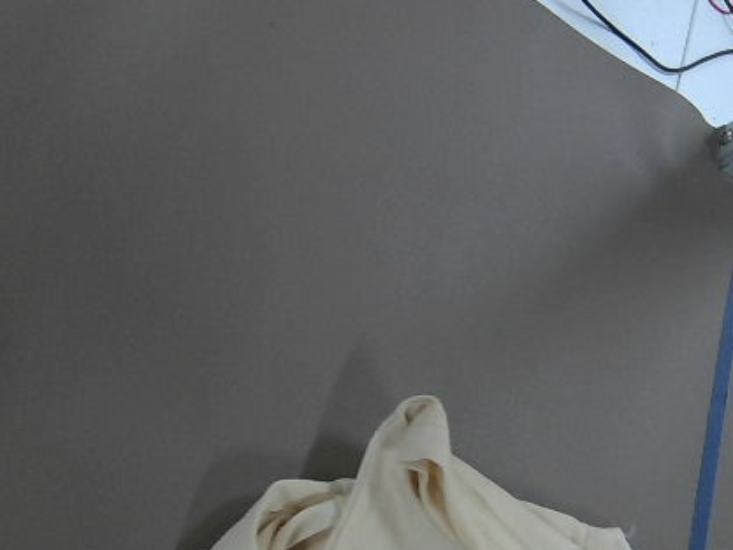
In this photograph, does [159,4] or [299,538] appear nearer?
[299,538]

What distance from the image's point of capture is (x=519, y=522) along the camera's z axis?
32.8cm

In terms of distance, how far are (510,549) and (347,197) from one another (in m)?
0.162

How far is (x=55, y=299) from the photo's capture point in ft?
0.942

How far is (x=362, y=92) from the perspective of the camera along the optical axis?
0.380 m

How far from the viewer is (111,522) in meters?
0.267

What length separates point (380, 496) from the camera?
0.309m

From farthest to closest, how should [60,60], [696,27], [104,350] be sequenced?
1. [696,27]
2. [60,60]
3. [104,350]

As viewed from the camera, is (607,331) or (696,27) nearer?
(607,331)

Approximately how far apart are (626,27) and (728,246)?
10.94 inches

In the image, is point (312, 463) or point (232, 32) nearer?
point (312, 463)

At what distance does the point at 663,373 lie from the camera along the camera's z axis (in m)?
0.396

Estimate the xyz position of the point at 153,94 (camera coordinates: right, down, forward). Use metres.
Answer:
(-0.084, -0.071, 0.334)

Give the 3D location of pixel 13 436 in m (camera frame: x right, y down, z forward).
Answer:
(-0.114, 0.052, 0.265)

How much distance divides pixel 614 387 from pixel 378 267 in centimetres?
12.8

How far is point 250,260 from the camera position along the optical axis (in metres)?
0.324

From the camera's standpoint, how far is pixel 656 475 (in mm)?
371

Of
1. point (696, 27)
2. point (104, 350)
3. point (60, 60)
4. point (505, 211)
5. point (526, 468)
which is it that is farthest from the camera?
point (696, 27)

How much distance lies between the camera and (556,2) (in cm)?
63.4

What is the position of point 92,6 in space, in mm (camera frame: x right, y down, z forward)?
(-108, -106, 337)

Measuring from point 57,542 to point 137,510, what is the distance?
0.087 feet

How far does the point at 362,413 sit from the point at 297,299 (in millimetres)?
52
